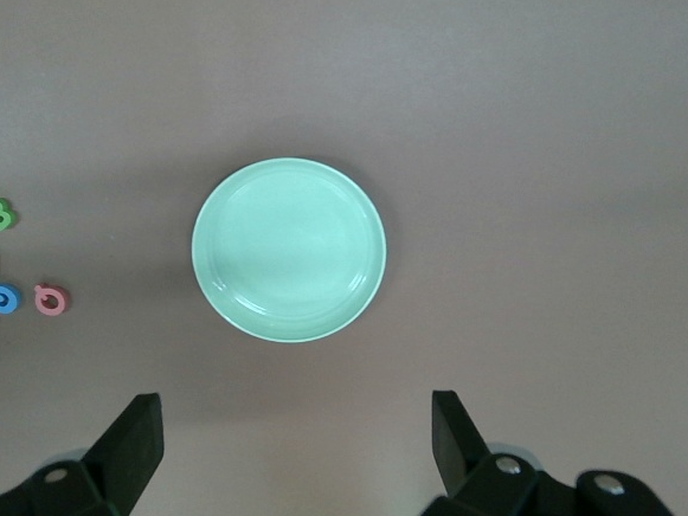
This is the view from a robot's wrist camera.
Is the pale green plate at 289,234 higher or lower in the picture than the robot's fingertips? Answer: higher
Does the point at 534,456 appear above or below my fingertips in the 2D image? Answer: below
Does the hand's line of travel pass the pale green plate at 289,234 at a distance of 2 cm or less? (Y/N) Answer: N
